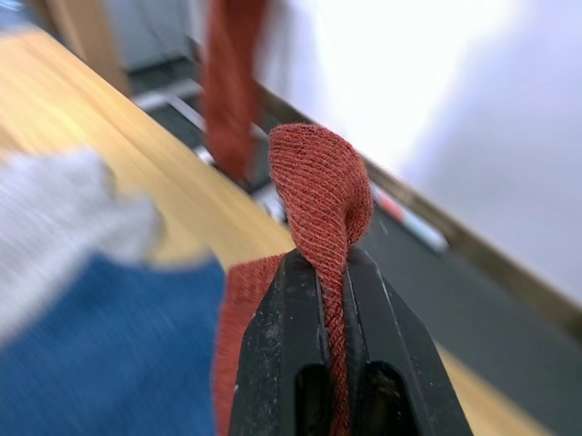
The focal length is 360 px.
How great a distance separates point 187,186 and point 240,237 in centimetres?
6.5

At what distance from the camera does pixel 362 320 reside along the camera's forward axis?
65mm

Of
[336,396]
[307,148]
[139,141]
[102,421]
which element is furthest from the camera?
[139,141]

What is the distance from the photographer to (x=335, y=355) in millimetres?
67

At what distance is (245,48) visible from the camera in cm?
88.7

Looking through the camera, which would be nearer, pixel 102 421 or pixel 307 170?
pixel 307 170

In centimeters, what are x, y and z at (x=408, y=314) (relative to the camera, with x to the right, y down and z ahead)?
(2.3, 1.9, 6.9)

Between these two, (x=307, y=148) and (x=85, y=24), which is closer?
(x=307, y=148)

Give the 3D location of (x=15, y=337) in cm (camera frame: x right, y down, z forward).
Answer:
(-13.8, 6.1, 17.8)

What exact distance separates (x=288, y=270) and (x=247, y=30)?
3.035 feet

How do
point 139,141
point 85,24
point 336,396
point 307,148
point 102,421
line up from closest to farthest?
point 336,396 < point 307,148 < point 102,421 < point 139,141 < point 85,24

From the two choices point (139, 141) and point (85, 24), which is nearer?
point (139, 141)

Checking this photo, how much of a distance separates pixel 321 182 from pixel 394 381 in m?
0.044

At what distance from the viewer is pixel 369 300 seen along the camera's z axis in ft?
0.226

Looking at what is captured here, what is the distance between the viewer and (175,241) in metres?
0.235

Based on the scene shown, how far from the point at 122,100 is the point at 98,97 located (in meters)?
0.025

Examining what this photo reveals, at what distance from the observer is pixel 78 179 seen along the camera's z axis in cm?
25.6

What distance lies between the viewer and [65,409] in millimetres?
156

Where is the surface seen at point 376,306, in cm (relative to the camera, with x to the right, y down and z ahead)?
(1.6, 1.7, 6.8)

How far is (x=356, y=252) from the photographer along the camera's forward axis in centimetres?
8.5

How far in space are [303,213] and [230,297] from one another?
0.048 m

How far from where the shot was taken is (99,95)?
35.0 centimetres

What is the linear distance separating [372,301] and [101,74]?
0.474m
